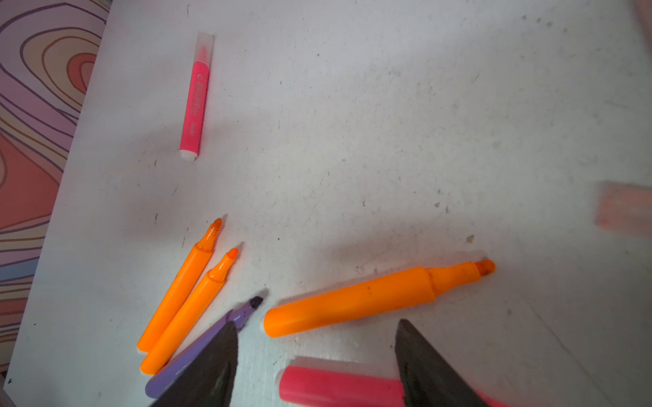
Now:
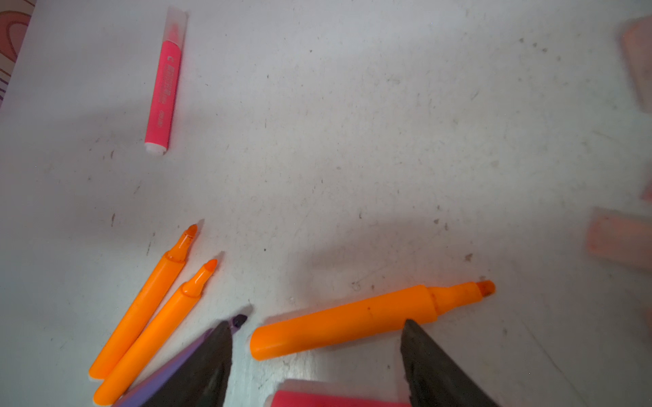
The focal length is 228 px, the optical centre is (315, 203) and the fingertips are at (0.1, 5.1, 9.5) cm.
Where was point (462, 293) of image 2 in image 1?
[460, 272]
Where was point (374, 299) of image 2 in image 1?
[374, 281]
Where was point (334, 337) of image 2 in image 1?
[339, 317]
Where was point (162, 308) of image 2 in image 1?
[193, 291]
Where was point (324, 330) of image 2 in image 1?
[329, 310]
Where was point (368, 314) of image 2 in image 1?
[369, 295]
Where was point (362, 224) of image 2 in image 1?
[365, 211]
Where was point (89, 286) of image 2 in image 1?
[137, 275]
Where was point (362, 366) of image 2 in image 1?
[366, 345]
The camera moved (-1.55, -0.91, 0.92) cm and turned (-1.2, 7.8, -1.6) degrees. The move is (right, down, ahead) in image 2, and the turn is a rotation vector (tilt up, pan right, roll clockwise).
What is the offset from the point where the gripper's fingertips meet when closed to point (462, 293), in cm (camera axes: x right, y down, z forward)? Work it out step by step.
Same point in image 1: (460, 272)
Lens distortion: small
Corrected for the turn = (460, 272) rotated by (1.2, -7.8, 1.6) degrees = (417, 265)
Shift in x = 417 − 462 = -45 px
Pixels from centre = 417 − 315 = 102 px
Depth = (focal length × move right − pixels from centre × move ahead) / shift = (228 × (-1.55) − 102 × 0.92) / (-45) = (-353.4 − 93.84) / (-45) = -447.24 / (-45) = 9.9 cm
Right of the camera ≈ 6.5 cm
Down from the camera ≈ 3.7 cm
From the fingertips = (right, down, depth) − fingertips = (6.5, 3.7, 9.9) − (0.1, 5.1, 9.5) = (6.4, -1.4, 0.4) cm
Between the fingers? no
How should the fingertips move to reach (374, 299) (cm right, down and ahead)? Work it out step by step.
Same point in image 1: (374, 281)
Lens distortion: small
Corrected for the turn = (374, 281) rotated by (1.2, -7.8, 1.6) degrees = (339, 275)
Shift in x = 339 − 374 = -35 px
Pixels from centre = 339 − 315 = 24 px
Depth = (focal length × move right − pixels from centre × move ahead) / shift = (228 × (-1.55) − 24 × 0.92) / (-35) = (-353.4 − 22.08) / (-35) = -375.48 / (-35) = 10.7 cm
Right of the camera ≈ 2.8 cm
Down from the camera ≈ 4.2 cm
From the fingertips = (right, down, depth) − fingertips = (2.8, 4.2, 10.7) − (0.1, 5.1, 9.5) = (2.7, -0.9, 1.2) cm
Between the fingers? maybe
